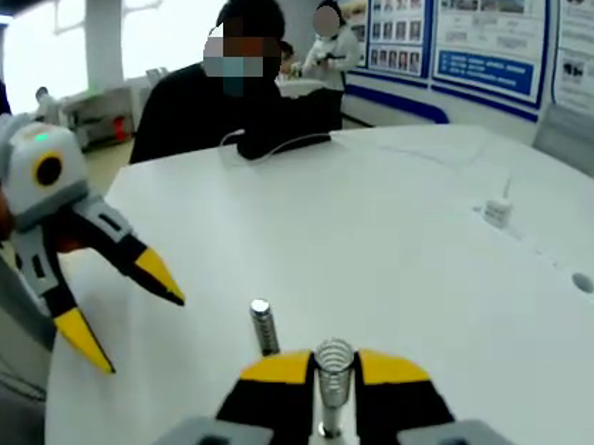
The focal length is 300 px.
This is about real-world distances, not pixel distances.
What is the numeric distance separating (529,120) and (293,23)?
12.511 feet

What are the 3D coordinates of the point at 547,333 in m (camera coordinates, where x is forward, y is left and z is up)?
(0.201, -0.240, -0.114)

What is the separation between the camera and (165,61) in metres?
3.67

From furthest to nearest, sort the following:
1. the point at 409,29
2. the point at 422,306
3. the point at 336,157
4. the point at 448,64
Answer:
1. the point at 409,29
2. the point at 448,64
3. the point at 336,157
4. the point at 422,306

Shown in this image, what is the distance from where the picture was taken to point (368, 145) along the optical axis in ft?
2.24

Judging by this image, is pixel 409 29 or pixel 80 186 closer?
pixel 80 186

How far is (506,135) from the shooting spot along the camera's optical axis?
1.83 meters

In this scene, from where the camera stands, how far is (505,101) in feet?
5.71

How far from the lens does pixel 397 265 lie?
31.6 centimetres

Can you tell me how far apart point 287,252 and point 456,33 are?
8.782ft

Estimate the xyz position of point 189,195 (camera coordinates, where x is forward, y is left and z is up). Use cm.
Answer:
(48.5, 18.3, 4.4)

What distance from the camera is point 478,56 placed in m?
1.83

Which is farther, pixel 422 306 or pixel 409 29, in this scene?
pixel 409 29

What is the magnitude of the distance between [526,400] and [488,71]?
2497 mm

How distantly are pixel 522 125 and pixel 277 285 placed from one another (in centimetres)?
228.3

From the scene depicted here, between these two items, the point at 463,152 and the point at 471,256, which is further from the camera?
the point at 463,152

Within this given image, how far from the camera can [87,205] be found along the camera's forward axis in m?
0.21

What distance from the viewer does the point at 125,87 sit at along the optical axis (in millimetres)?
3611

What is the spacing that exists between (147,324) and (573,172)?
1007mm

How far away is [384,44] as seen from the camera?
2.93 metres

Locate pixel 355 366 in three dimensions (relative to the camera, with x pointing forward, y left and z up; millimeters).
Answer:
(111, -23, -59)

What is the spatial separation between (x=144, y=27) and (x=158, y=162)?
4239 millimetres

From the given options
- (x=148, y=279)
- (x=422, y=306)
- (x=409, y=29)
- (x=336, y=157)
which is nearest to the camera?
(x=148, y=279)
